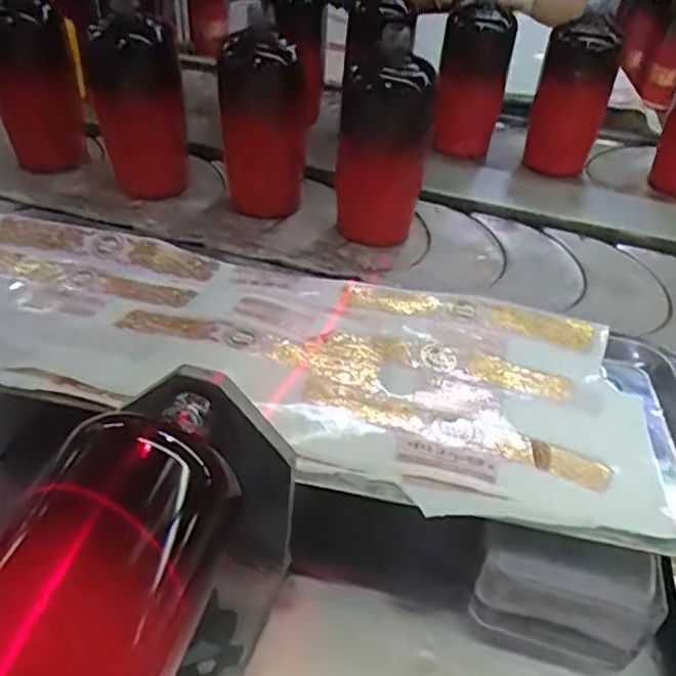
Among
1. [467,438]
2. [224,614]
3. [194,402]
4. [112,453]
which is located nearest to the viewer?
[112,453]

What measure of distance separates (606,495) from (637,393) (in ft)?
0.361

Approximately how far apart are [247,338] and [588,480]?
0.230m

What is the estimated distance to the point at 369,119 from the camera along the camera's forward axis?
0.560 m

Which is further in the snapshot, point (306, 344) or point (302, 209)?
point (302, 209)

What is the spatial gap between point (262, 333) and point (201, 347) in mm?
44

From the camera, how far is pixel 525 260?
610mm

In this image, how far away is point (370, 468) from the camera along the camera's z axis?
34.8 centimetres

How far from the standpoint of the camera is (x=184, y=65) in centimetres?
77.4

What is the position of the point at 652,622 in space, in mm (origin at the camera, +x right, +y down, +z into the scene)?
(159, 143, 319)

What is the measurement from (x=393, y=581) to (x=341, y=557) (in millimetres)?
34

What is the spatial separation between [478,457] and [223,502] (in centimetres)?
16.5

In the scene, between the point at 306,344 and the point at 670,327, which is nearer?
the point at 306,344

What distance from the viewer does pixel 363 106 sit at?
55.4cm

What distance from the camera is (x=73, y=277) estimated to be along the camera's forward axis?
18.54 inches

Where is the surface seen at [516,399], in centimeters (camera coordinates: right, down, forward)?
(12.0, 4.1, 42.3)

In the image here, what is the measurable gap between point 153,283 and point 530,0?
900 mm

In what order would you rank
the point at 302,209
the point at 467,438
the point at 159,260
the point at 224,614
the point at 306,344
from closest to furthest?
the point at 224,614
the point at 467,438
the point at 306,344
the point at 159,260
the point at 302,209

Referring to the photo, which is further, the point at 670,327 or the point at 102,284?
the point at 670,327

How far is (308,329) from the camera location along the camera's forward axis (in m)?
0.449

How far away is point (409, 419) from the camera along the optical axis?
401 millimetres

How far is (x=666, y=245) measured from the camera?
65.4 centimetres

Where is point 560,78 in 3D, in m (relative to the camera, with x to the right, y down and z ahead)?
(0.249, -0.290, 0.707)
